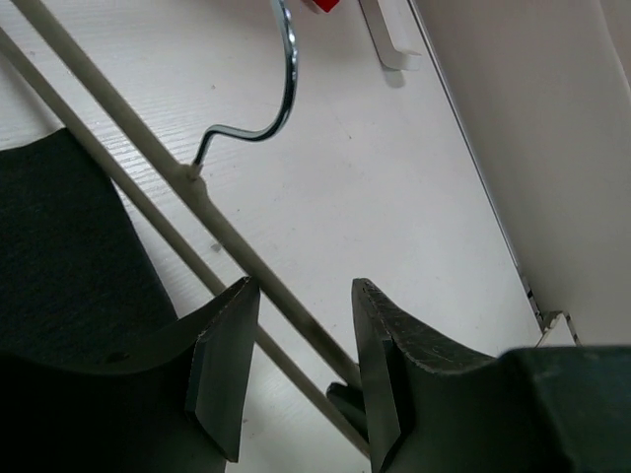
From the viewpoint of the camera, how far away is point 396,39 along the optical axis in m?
0.37

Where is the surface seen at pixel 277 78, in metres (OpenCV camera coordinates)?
(-0.032, -0.127, 0.298)

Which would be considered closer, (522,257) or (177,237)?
(177,237)

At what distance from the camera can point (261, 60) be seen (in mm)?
292

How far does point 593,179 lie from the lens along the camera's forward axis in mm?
428

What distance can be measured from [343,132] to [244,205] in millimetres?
121

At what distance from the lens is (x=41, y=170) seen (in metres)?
0.18

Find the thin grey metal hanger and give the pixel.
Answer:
(222, 226)

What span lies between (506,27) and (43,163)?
46.5 centimetres

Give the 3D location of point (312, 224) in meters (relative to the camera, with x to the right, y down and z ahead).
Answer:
(-0.005, -0.014, 0.295)

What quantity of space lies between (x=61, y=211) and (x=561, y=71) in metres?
0.47

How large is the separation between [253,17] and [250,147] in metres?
0.11

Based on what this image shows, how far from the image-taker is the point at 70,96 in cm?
21.1

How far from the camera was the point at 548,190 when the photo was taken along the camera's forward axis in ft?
1.52

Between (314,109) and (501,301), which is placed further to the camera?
(501,301)

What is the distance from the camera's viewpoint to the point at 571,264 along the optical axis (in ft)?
1.58

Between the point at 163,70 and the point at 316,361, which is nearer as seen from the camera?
the point at 163,70

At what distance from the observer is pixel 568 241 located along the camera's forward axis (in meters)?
0.47
